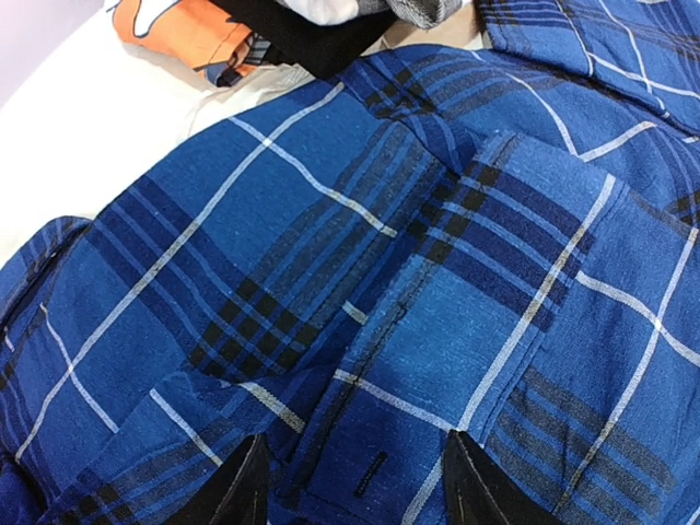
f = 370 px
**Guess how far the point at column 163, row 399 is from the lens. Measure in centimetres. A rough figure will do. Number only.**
12

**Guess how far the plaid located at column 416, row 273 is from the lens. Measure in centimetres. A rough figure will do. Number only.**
12

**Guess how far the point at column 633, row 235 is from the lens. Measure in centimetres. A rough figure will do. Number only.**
10

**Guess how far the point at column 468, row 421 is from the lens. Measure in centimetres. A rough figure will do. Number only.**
10

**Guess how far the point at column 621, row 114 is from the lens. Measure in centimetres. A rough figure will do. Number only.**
13

